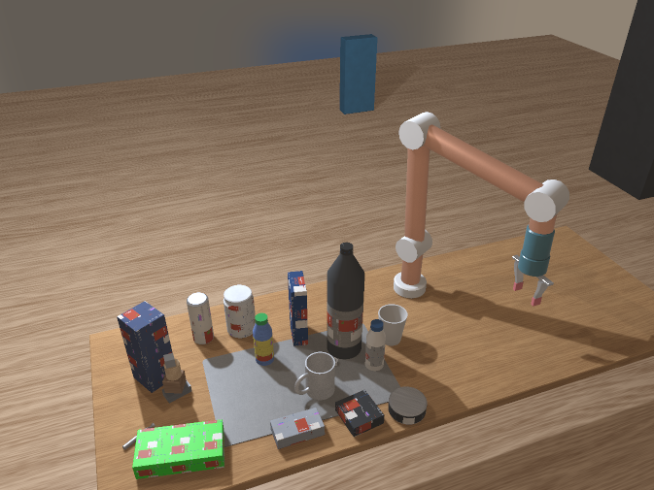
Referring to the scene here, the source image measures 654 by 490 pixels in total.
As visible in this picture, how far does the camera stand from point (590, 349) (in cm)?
145.1

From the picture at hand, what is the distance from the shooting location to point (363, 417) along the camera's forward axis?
1.236 m

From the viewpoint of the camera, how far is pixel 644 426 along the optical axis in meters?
2.025

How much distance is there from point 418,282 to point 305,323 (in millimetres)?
380

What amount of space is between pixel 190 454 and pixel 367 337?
1.531 ft

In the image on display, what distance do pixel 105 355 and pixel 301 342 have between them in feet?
1.611

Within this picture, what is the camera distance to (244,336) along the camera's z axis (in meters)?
1.477

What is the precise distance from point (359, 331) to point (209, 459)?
45.4 centimetres

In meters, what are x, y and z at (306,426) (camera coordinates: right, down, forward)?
(-0.044, 0.387, 1.216)

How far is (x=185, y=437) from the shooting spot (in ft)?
3.877

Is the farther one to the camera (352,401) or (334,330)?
(334,330)

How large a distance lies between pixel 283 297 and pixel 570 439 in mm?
1163

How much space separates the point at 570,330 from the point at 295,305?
73.6cm

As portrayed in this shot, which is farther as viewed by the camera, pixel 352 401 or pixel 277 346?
pixel 277 346

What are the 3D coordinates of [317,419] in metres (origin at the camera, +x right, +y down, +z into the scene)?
(-0.021, 0.377, 1.231)

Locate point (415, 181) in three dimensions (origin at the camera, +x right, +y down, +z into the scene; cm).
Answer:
(22.1, -15.8, 144.0)

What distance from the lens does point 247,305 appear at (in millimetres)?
1433

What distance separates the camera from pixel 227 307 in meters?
1.430

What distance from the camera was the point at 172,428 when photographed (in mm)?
1200

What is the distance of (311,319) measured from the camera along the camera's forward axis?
154.6 cm
